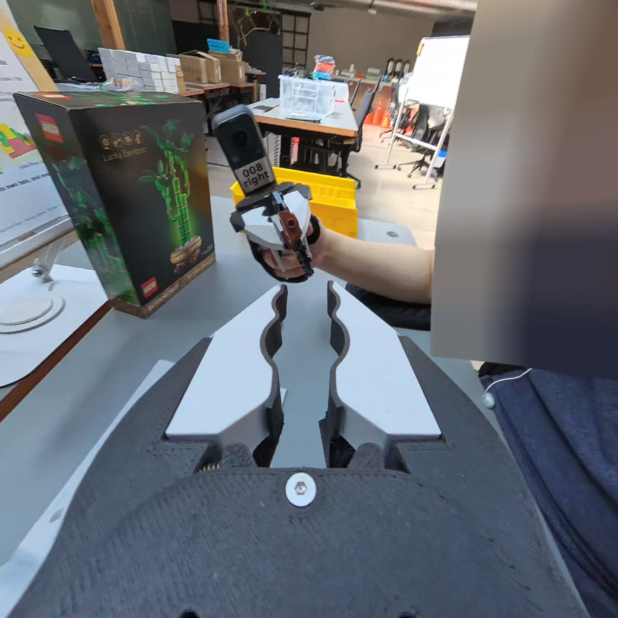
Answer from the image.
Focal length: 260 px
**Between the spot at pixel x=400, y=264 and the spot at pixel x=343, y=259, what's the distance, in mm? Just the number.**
101

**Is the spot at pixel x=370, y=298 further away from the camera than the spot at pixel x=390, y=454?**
Yes.

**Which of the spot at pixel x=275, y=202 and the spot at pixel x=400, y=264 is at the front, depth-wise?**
spot at pixel x=275, y=202

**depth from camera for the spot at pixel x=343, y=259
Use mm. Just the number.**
396

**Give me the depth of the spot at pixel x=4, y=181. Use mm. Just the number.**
274

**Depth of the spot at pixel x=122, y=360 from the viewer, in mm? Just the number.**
342

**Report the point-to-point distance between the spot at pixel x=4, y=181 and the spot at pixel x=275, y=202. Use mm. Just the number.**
328

